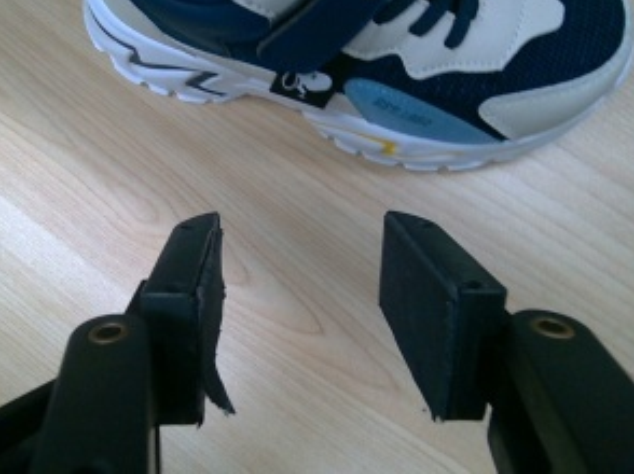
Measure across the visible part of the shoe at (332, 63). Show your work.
Real span ≈ 20.6 cm
Edges: (113, 63), (630, 63)
Span in the image = 630 − 113 = 517 px
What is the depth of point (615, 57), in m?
0.165
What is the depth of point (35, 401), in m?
0.065
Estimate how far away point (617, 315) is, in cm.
20.2
